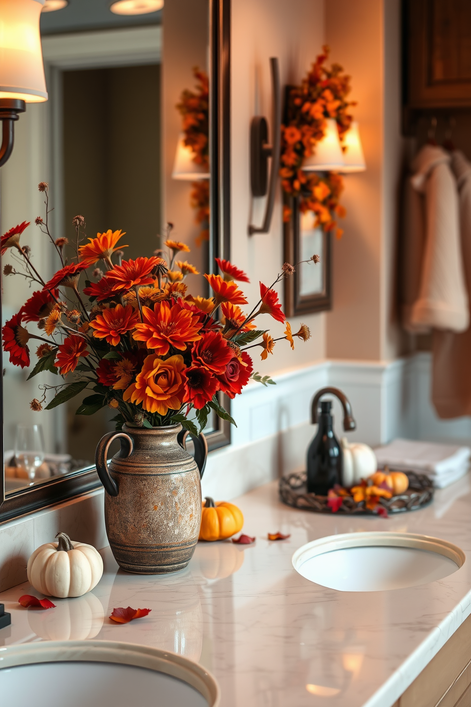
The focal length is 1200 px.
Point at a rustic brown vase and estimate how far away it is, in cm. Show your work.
Pixel: (152, 498)
Edges: (150, 430), (153, 573)
Apparent size = sqrt((153 - 150)^2 + (573 - 430)^2) = 143 px
True size ≈ 26.6 cm
Depth = focal length * true size / apparent size = 1200 * 26.6 / 143 = 223.2 cm
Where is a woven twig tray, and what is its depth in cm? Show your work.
Pixel: (349, 505)
Edges: (279, 495), (432, 498)
Apparent size = sqrt((432 - 279)^2 + (498 - 495)^2) = 153 px
True size ≈ 35.0 cm
Depth = focal length * true size / apparent size = 1200 * 35.0 / 153 = 274.5 cm
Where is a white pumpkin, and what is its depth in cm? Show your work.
Pixel: (64, 568)
Edges: (27, 570), (102, 566)
Apparent size = sqrt((102 - 27)^2 + (570 - 566)^2) = 75 px
True size ≈ 13.6 cm
Depth = focal length * true size / apparent size = 1200 * 13.6 / 75 = 217.6 cm
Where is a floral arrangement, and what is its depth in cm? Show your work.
Pixel: (309, 133)
Edges: (316, 224), (324, 46)
Apparent size = sqrt((324 - 316)^2 + (224 - 46)^2) = 178 px
True size ≈ 44.9 cm
Depth = focal length * true size / apparent size = 1200 * 44.9 / 178 = 302.7 cm
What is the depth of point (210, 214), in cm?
272.2
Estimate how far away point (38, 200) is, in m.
2.450
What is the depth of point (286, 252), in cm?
307.3
